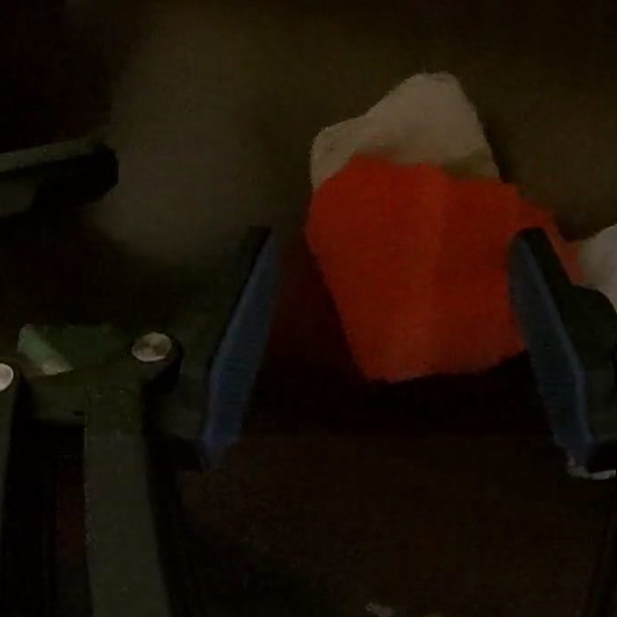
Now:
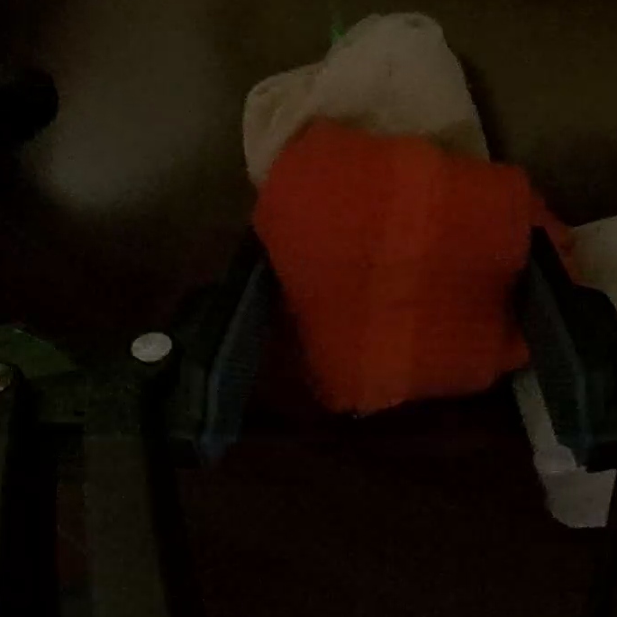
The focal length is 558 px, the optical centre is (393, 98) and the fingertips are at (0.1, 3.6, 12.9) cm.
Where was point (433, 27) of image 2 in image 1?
[454, 82]
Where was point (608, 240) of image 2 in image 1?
[603, 248]
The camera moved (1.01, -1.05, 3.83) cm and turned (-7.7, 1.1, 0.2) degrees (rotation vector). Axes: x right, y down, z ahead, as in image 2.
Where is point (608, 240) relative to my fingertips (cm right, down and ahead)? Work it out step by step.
Same point in image 1: (603, 248)
Lens distortion: noticeable, but triangulation still works here
Without the rotation = (603, 248) rotated by (7.7, -1.1, -0.2) degrees = (586, 169)
Shift in y = 169 - 240 = -71 px
Pixels from centre = 169 - 98 = 71 px
Depth = (focal length * move down - pixels from centre * move ahead) / shift = (558 * (-1.05) - 71 * 3.83) / (-71) = (-585.9 - 271.93) / (-71) = -857.83 / (-71) = 12.1 cm
Right of the camera: about 5.1 cm
Down from the camera: about 3.3 cm
From the fingertips = (right, down, depth) - fingertips = (5.1, 3.3, 12.1) - (0.1, 3.6, 12.9) = (5.0, -0.3, -0.8) cm
Between the fingers? maybe
